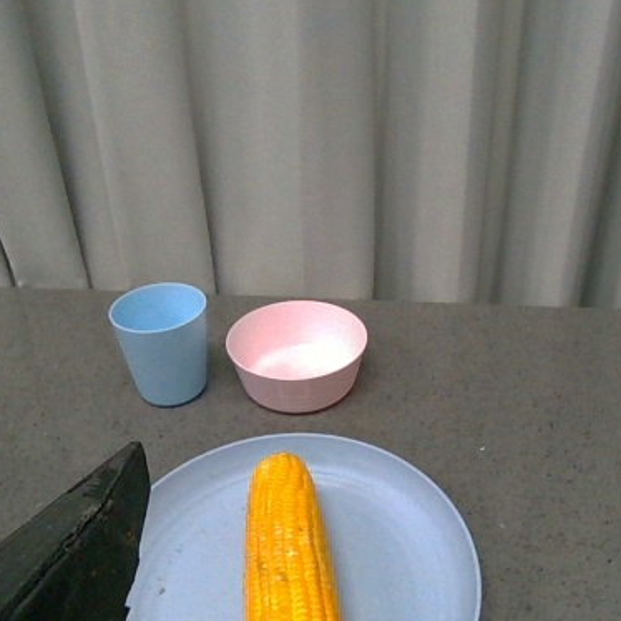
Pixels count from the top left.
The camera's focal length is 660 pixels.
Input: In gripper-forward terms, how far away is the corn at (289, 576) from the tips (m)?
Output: 0.158
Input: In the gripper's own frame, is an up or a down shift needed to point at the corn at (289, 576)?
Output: down
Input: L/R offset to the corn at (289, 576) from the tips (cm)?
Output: 4.2 to the left
